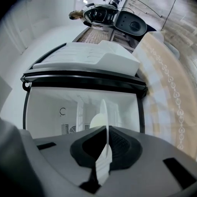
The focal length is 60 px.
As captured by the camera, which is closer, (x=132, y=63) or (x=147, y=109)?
(x=132, y=63)

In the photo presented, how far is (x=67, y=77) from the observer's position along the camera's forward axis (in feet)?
0.468

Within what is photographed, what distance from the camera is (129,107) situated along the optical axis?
235 millimetres

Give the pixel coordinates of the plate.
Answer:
(103, 115)

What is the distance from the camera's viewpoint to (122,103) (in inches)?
10.67

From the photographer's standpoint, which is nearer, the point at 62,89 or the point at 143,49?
the point at 62,89

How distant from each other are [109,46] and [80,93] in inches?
16.19

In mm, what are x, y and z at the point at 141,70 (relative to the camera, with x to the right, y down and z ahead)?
(209, -142, 221)

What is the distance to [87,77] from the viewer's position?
14.4cm

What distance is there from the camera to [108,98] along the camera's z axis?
0.229 m

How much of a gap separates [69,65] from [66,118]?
1.006 ft

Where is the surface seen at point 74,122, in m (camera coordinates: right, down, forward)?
(-0.147, 0.143, 0.331)

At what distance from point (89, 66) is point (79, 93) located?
0.087m

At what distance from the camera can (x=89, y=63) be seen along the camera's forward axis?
14.6cm

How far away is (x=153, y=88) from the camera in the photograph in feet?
0.549

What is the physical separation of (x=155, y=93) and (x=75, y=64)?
290 millimetres

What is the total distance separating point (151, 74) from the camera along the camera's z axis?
0.176 m

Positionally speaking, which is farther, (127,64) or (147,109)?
(147,109)
